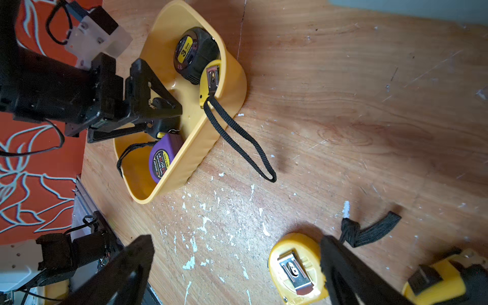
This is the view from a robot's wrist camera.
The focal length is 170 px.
1. Would the shallow yellow plastic storage box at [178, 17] remain out ahead of the end effector after it moves 10 centimetres forward?
Options: Yes | No
Yes
2. sideways offset the large black tape measure vs gripper
Options: left by 5.7 centimetres | right by 5.7 centimetres
left by 5.7 centimetres
3. The large black tape measure — how far ahead of the fingertips along the approach axis?
Options: 19.5 centimetres | 10.2 centimetres | 5.3 centimetres | 37.3 centimetres
19.5 centimetres
4. How far past the fingertips, in the pointing direction, is the black strap at [211, 98]?
Options: 19.0 centimetres | 32.2 centimetres | 54.6 centimetres | 11.2 centimetres
11.2 centimetres
5. Determine the left-right offset of the shallow yellow plastic storage box from the fingertips.
Options: left by 8.2 centimetres | right by 8.2 centimetres
left by 8.2 centimetres
6. aim check on the black strap at [211, 98], tolerance 3 centimetres
Options: Yes | No
No
